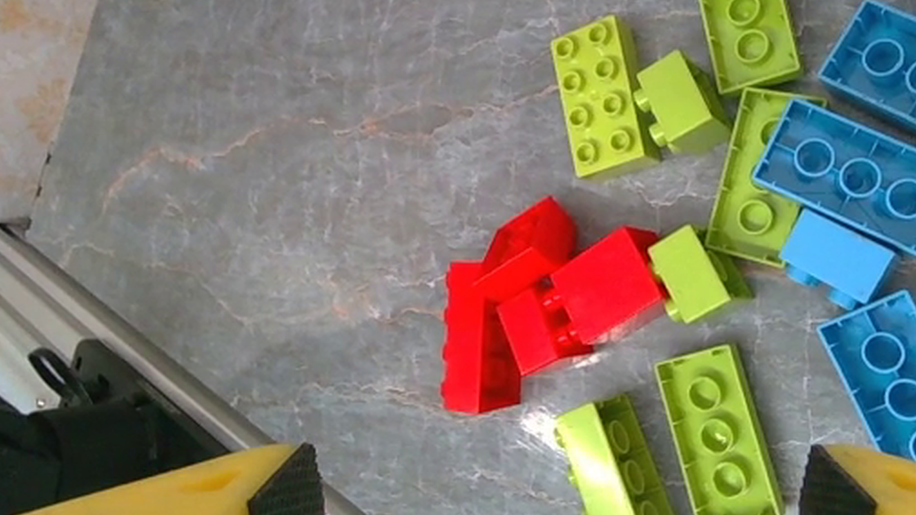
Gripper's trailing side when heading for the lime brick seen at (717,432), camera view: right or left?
Left
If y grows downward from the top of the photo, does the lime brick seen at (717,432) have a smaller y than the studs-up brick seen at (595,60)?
No
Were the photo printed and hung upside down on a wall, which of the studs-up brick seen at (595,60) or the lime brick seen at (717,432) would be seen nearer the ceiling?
The lime brick
